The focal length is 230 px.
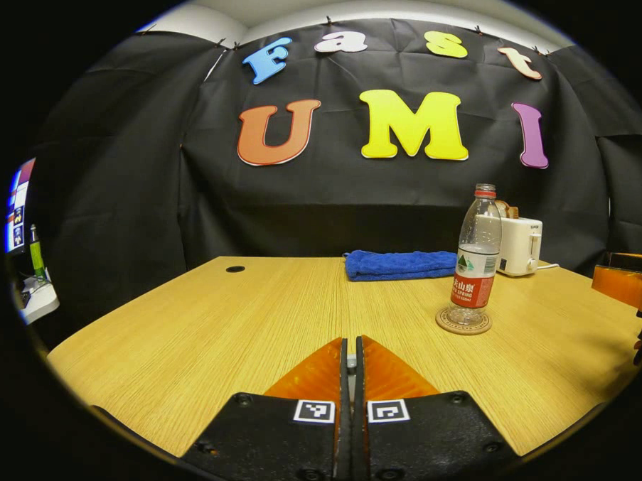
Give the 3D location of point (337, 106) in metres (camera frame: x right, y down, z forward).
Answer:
(0.036, -0.516, 0.648)

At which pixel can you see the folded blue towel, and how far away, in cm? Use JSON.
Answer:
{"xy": [400, 264], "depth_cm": 49.4}

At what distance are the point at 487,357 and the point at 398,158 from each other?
24.39 inches

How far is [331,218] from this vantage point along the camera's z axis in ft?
2.222

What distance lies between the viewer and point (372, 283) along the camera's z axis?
460 mm

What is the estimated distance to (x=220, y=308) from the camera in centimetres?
34.4

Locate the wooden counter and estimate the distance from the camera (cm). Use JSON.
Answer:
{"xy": [221, 328], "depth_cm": 28.0}

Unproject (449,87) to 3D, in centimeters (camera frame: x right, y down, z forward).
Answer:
(40.5, -60.9, 51.2)

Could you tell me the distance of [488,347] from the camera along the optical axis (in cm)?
18.5

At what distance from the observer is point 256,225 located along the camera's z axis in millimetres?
740

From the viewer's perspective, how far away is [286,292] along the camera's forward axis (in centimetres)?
42.7

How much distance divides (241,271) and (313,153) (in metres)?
0.452

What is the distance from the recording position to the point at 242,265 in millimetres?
632

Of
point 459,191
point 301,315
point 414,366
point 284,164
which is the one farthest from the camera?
point 284,164

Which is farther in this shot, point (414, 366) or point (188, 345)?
point (188, 345)

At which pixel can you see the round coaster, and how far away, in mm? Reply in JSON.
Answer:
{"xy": [464, 330], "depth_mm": 229}

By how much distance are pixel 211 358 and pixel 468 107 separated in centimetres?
93.0

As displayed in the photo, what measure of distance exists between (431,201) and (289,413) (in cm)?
66.3

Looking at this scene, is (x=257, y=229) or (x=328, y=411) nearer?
(x=328, y=411)

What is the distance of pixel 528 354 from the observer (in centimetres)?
14.3
